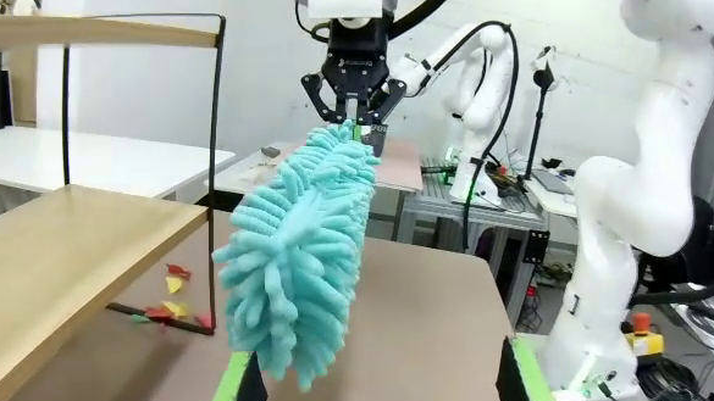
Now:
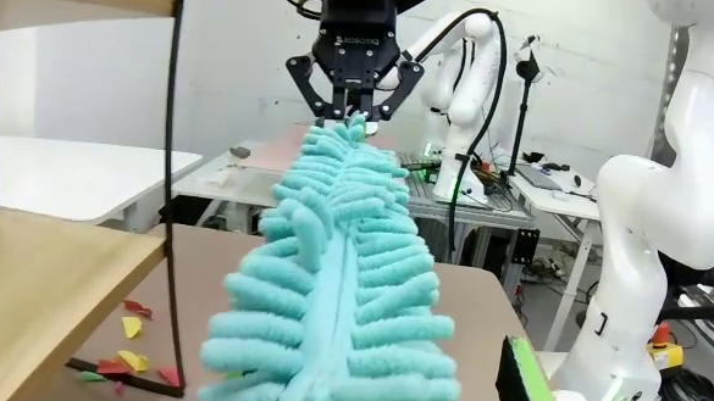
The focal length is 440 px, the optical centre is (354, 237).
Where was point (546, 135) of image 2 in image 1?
[567, 143]
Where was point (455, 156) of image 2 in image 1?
[471, 160]
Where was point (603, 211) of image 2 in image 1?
[578, 205]
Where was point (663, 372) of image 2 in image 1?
[641, 357]
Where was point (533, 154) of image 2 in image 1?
[552, 160]
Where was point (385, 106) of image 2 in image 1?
[375, 113]
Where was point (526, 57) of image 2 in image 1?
[542, 67]
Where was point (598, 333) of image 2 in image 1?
[572, 313]
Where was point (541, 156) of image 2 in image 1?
[559, 162]
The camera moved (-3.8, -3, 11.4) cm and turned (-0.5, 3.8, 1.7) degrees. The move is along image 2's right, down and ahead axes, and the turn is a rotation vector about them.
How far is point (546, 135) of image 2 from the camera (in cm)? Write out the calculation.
In image 1: (567, 143)
Lens distortion: too large to triangulate
Depth ≈ 303.0 cm
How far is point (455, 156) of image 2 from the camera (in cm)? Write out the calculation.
In image 1: (471, 160)
Lens distortion: small
With the camera's turn undone = (471, 160) rotated by (0.5, -3.8, -1.7) degrees = (438, 154)
Parallax in x = 438 - 455 = -17 px
Pixels from centre = 438 - 354 = 84 px
Depth = (focal length × move right - pixels from centre × move ahead) / parallax = (440 × (-3.8) - 84 × 11.4) / (-17) = (-1672 - 957.6) / (-17) = -2629.6 / (-17) = 154.7 cm
